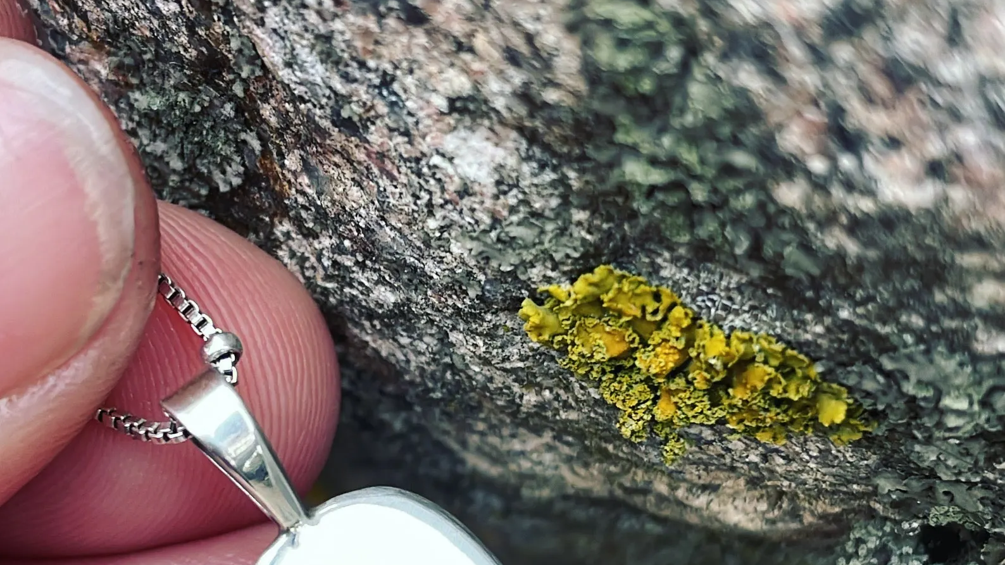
**Question:** Is the pendant bail @ (235,444) less than 10 centimetres away from where the picture was taken?
A. No B. Yes
**Answer:** B. Yes

**Question:** Is the lichen crust on rock @ (685,364) less than 10 centimetres away from where the picture was taken?
A. No B. Yes
**Answer:** B. Yes

**Question:** Is the spot at pixel (961,536) less than 10 centimetres away from where the picture was taken?
A. No B. Yes
**Answer:** B. Yes

**Question:** Is the spot at pixel (797,114) less than 10 centimetres away from where the picture was taken?
A. Yes B. No
**Answer:** A. Yes

**Question:** Is the spot at pixel (107,226) less than 3 centimetres away from where the picture was taken?
A. No B. Yes
**Answer:** A. No

**Question:** Is the spot at pixel (444,32) less than 5 centimetres away from where the picture was taken?
A. No B. Yes
**Answer:** A. No

**Question:** What is the Euclidean distance between the lichen crust on rock @ (685,364) and the pendant bail @ (235,444)?
**Answer:** 2.1 centimetres.

